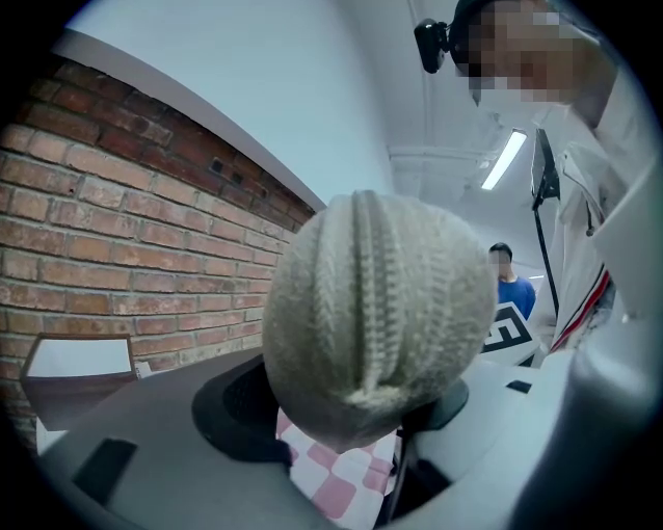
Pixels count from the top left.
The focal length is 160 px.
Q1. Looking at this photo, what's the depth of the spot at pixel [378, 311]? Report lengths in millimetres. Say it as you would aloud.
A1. fifty millimetres

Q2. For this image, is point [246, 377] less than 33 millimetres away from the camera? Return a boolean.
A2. false

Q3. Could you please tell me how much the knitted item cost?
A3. Sorry, I can't tell from the photo.

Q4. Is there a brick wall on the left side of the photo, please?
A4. Yes, there is a brick wall on the left.

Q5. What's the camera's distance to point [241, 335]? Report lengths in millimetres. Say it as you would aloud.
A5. five hundred twenty-six millimetres

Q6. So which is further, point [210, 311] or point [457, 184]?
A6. point [457, 184]

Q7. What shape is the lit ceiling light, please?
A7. It is a long, narrow rectangle.

